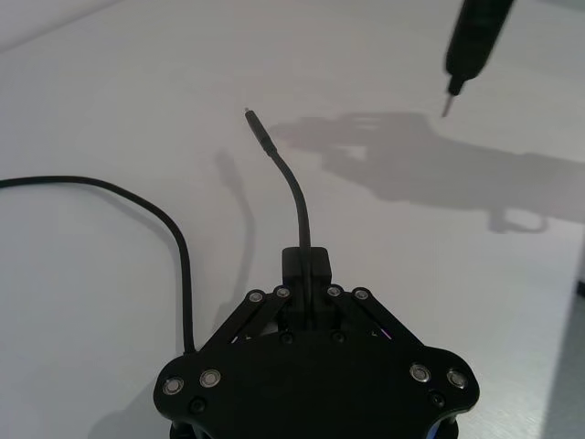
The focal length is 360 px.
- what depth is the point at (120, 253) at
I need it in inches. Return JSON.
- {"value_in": 8.0}
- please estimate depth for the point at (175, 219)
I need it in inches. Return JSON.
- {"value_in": 8.9}
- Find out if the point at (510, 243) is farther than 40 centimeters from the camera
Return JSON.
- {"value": false}
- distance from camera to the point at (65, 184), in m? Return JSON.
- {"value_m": 0.228}
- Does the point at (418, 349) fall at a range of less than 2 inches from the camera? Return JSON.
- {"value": false}
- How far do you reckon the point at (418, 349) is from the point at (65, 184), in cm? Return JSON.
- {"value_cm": 22.8}
